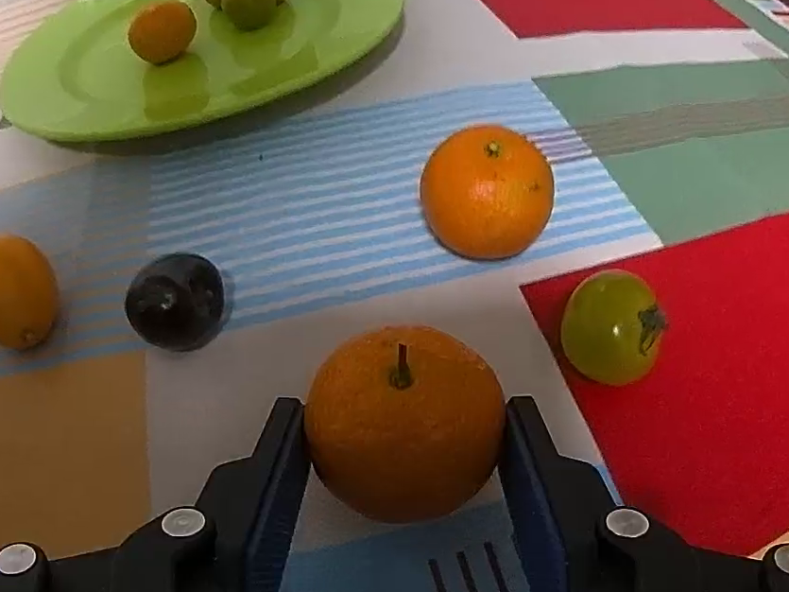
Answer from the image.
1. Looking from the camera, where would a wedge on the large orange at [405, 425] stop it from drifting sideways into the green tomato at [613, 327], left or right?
right
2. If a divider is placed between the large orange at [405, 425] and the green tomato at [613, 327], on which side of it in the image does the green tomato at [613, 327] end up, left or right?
right
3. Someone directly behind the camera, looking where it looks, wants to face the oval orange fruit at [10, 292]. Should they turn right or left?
left
